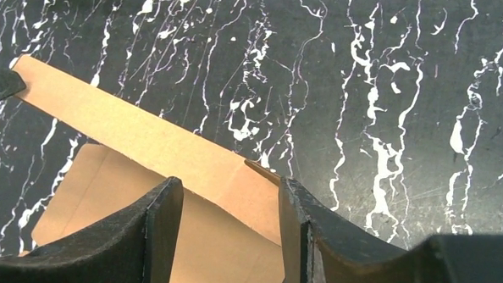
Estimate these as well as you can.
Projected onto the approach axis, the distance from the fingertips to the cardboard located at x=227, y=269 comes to 0.04 m.
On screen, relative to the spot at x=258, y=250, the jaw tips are higher.
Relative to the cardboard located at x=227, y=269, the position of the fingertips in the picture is higher.
